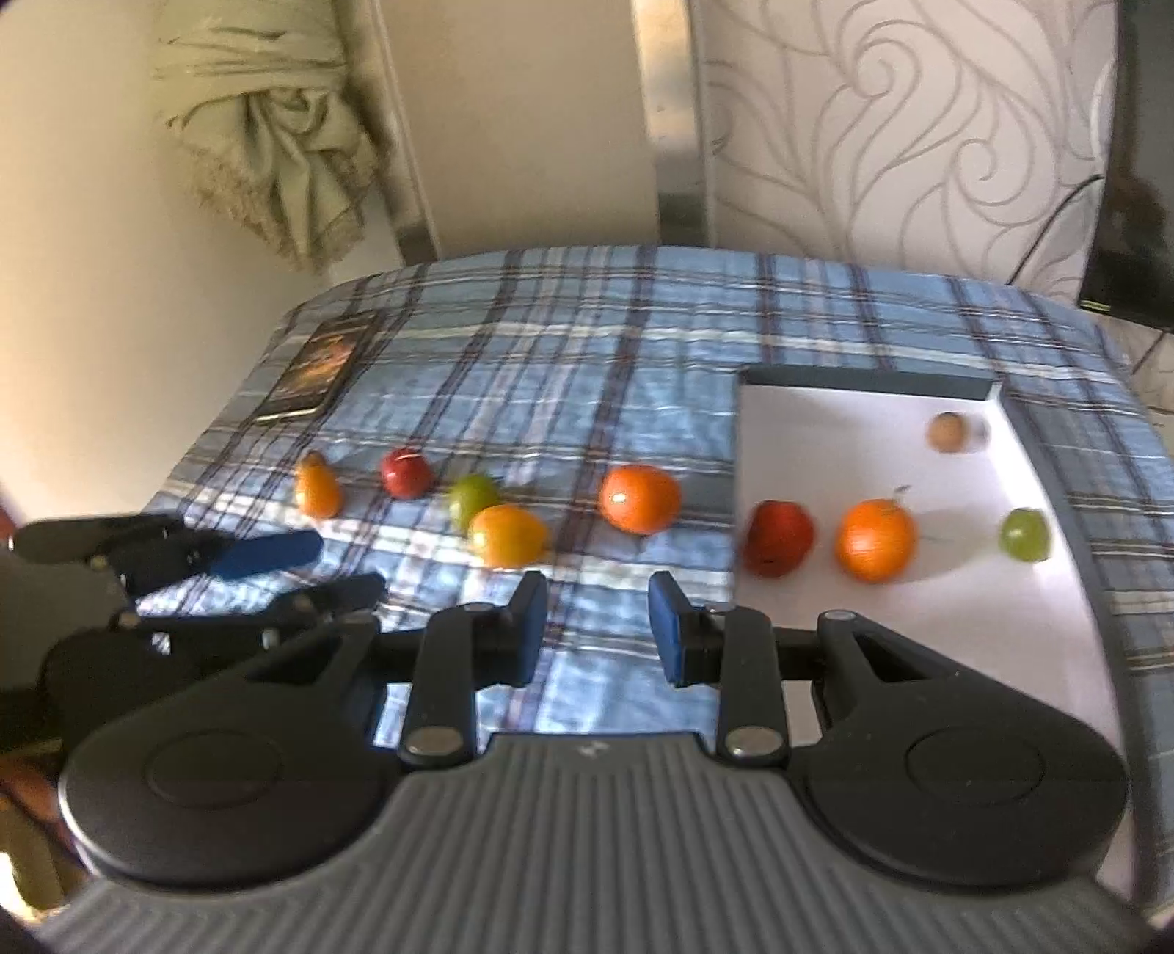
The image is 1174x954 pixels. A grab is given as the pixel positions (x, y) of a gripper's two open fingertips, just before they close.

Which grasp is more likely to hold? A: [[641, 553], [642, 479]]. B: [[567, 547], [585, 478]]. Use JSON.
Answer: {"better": "A", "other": "misses"}

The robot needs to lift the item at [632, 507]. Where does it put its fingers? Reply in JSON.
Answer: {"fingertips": [[561, 506], [724, 523]]}

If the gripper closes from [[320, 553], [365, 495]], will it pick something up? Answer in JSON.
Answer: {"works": false, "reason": "misses"}

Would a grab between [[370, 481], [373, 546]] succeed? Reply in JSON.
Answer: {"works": false, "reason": "misses"}

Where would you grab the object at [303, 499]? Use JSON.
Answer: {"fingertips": [[290, 522], [354, 478]]}

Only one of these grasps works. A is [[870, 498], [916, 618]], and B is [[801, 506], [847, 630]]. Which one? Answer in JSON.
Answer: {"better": "A", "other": "slips"}

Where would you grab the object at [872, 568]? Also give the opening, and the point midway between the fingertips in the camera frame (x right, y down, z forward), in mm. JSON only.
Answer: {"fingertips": [[843, 498], [894, 626]], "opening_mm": 78, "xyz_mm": [127, 50, 230]}

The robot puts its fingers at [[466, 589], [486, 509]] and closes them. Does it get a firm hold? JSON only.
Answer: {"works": false, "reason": "slips"}

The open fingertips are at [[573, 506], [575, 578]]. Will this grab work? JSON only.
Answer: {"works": false, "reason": "misses"}

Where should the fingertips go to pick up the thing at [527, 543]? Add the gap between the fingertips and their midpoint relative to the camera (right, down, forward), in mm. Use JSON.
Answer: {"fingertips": [[437, 547], [592, 538]], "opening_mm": 82, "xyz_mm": [-43, 47, 270]}

